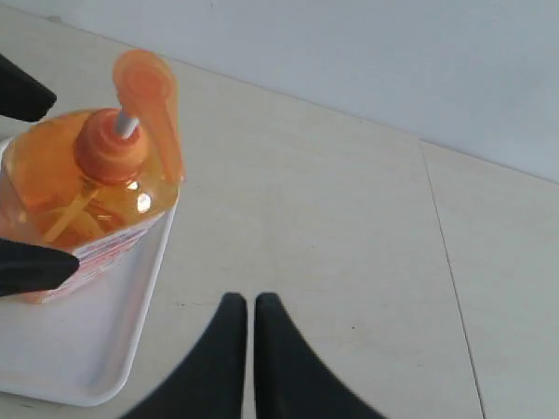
**The tray at 66,349: left or right of the hand?
(a) left
(b) right**
a

**As the gripper's camera sees it, which way, up or down, to aim at the tray at 66,349?
(a) up
(b) down**
b

**Tell me how much farther the gripper must advance to line up with the bottle at 90,177.
(a) 76mm
(b) 156mm**
b

**lateral delta fingertips to the bottle at 90,177
(a) left by 95mm
(b) right by 95mm**
a

